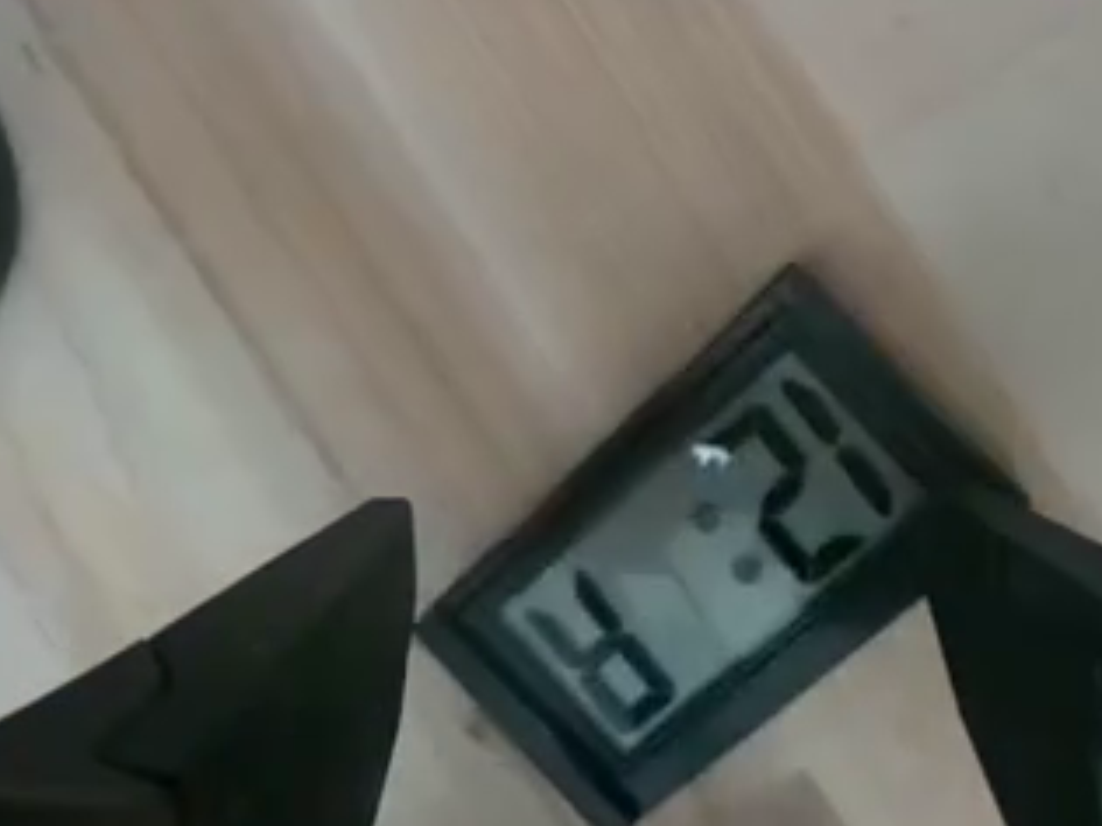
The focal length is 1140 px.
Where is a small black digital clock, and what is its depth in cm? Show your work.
Position in the image: (708, 568)
Edges: (523, 746), (905, 382)
Apparent span = sqrt((905 - 523)^2 + (746 - 382)^2) = 528 px
Real span ≈ 6.4 cm
Depth = focal length * real span / apparent span = 1140 * 6.4 / 528 = 13.8 cm
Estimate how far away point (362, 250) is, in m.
0.141
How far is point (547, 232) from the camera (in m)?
0.135
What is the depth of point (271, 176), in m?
0.143
